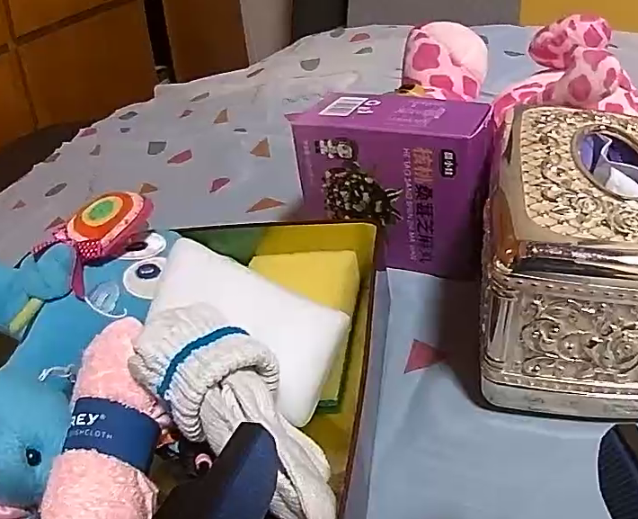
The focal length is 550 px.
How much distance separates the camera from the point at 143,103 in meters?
0.840

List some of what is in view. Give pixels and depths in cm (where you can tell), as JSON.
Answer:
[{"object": "purple box", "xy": [395, 183], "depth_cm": 32.7}, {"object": "grey sock", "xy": [234, 398], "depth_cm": 19.9}, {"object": "pink plush", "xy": [566, 66]}, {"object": "tray", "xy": [359, 371]}]

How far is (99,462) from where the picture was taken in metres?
0.197

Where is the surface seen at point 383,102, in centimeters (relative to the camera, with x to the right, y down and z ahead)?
(3.9, -10.2, 34.6)

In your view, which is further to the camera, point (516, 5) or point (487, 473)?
point (516, 5)

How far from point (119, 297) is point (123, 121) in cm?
56.2

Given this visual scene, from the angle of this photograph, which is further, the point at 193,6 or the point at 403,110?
the point at 193,6

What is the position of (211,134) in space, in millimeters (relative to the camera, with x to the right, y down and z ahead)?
(-131, -146, 637)

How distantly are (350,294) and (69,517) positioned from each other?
18.8cm

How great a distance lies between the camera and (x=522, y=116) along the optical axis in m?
0.298

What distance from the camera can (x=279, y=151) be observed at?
1.831 ft

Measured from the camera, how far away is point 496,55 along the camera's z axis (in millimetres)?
690

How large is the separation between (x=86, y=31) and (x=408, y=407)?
115.6cm

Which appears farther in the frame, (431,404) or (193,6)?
(193,6)

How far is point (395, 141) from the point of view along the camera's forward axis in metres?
0.313

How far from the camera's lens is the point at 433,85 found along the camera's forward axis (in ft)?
1.319

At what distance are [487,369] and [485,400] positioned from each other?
3.1cm

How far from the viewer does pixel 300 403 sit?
24.0 centimetres
